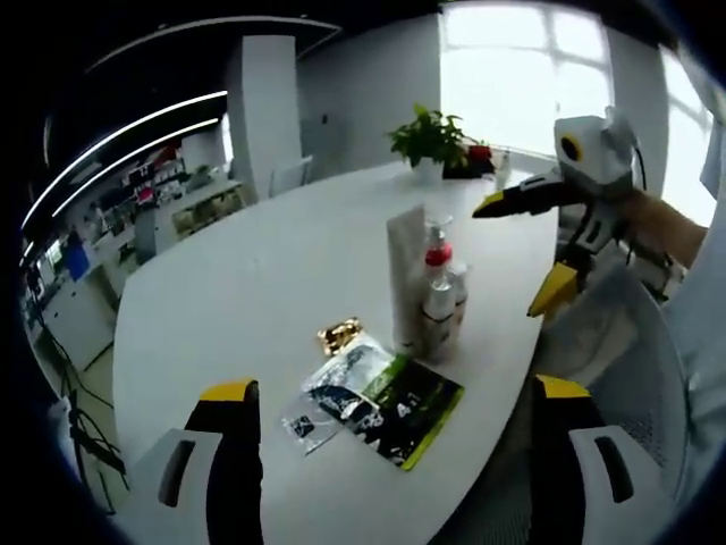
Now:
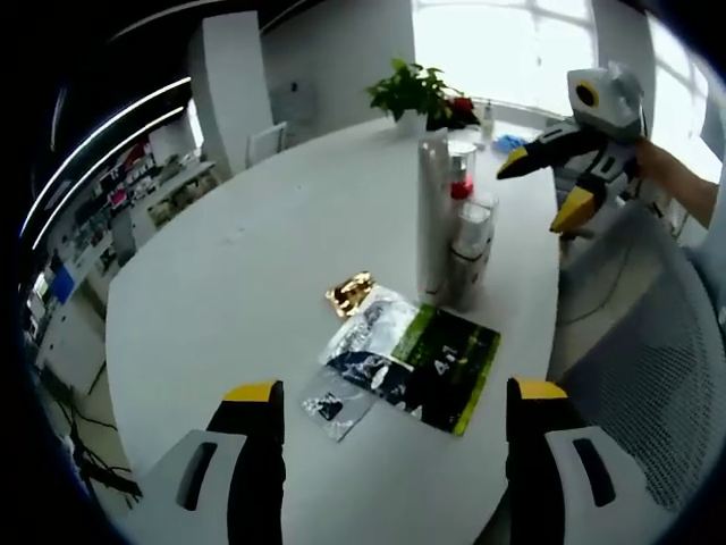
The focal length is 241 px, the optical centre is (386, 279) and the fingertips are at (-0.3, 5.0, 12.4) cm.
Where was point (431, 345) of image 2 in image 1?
[398, 390]
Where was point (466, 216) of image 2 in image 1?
[434, 283]
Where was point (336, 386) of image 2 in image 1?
[312, 411]
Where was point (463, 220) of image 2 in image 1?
[431, 287]
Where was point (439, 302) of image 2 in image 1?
[412, 354]
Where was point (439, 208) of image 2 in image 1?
[409, 276]
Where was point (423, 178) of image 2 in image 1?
[393, 251]
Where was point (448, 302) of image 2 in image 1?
[421, 355]
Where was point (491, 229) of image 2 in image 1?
[463, 293]
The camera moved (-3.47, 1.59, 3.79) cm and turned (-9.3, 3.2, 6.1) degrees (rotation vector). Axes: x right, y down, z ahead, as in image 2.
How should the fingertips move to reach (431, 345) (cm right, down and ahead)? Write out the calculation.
Same point in image 1: (398, 390)
Lens distortion: small
Corrected for the turn = (398, 390) rotated by (9.3, -3.2, -6.1) degrees = (393, 344)
Shift in x = 393 - 431 = -38 px
Pixels from centre = 393 - 386 = 7 px
Depth = (focal length * move right - pixels from centre * move ahead) / shift = (241 * (-3.47) - 7 * 3.79) / (-38) = (-836.27 - 26.53) / (-38) = -862.8 / (-38) = 22.7 cm
Right of the camera: about 4.4 cm
Down from the camera: about 6.5 cm
From the fingertips = (right, down, depth) - fingertips = (4.4, 6.5, 22.7) - (-0.3, 5.0, 12.4) = (4.7, 1.5, 10.3) cm
Is that point where the fingertips would close? no
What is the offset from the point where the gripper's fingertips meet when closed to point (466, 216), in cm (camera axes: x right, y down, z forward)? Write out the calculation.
Same point in image 1: (434, 283)
Lens distortion: too large to triangulate
Estimated depth: about 18.6 cm
Right of the camera: about 6.6 cm
Down from the camera: about -5.2 cm
From the fingertips = (right, down, depth) - fingertips = (6.6, -5.2, 18.6) - (-0.3, 5.0, 12.4) = (6.9, -10.2, 6.2) cm
Is that point where the fingertips would close? no
